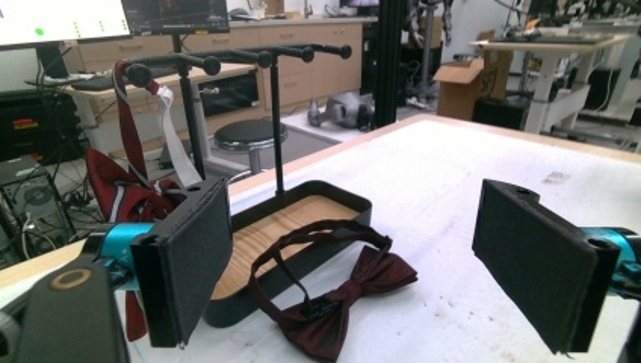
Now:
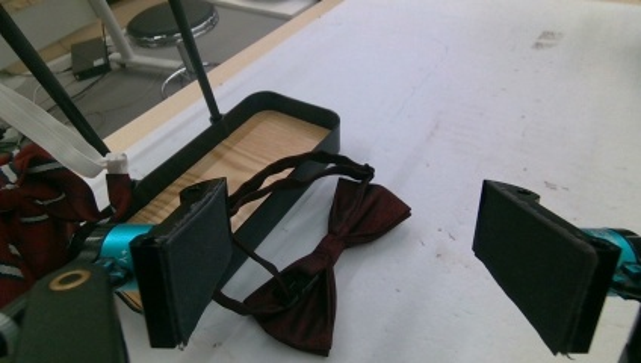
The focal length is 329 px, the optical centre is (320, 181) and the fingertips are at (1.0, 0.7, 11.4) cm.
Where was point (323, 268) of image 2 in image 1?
[341, 299]
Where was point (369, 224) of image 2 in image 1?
[383, 279]
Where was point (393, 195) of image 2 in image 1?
[405, 262]
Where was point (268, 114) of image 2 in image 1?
[318, 197]
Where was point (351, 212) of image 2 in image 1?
[369, 267]
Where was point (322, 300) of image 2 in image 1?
[337, 323]
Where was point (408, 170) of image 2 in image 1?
[422, 252]
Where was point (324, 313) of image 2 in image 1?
[336, 332]
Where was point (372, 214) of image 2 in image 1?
[386, 273]
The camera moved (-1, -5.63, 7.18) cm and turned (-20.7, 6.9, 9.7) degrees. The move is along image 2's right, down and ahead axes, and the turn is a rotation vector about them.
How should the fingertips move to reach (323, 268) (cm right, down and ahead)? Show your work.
In image 1: (341, 299)
Lens distortion: small
With the camera's turn undone = (341, 299) rotated by (20.7, -6.9, -9.7) degrees = (310, 174)
Disparity in y = 174 - 268 = -94 px
Pixels from centre = 174 - 181 = -7 px
Depth = (focal length * move down - pixels from centre * move ahead) / disparity = (329 * (-5.63) - (-7) * 7.18) / (-94) = (-1852.27 - (-50.26)) / (-94) = -1802.01 / (-94) = 19.2 cm
Right of the camera = (x - centre x) * depth / focal length = (323 - 320) * 19.2 / 329 = 0.2 cm
Down from the camera = (y - centre y) * depth / focal length = (268 - 181) * 19.2 / 329 = 5.1 cm
Offset = (right, down, depth) - fingertips = (0.2, 5.1, 19.2) - (1.0, 0.7, 11.4) = (-0.8, 4.4, 7.8) cm
Between the fingers? no
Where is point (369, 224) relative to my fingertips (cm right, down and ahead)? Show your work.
In image 1: (383, 279)
Lens distortion: small
With the camera's turn undone = (383, 279) rotated by (20.7, -6.9, -9.7) degrees = (346, 149)
Disparity in y = 149 - 224 = -75 px
Pixels from centre = 149 - 181 = -32 px
Depth = (focal length * move down - pixels from centre * move ahead) / disparity = (329 * (-5.63) - (-32) * 7.18) / (-75) = (-1852.27 - (-229.76)) / (-75) = -1622.51 / (-75) = 21.6 cm
Right of the camera = (x - centre x) * depth / focal length = (369 - 320) * 21.6 / 329 = 3.2 cm
Down from the camera = (y - centre y) * depth / focal length = (224 - 181) * 21.6 / 329 = 2.8 cm
Offset = (right, down, depth) - fingertips = (3.2, 2.8, 21.6) - (1.0, 0.7, 11.4) = (2.2, 2.1, 10.2) cm
Between the fingers? no
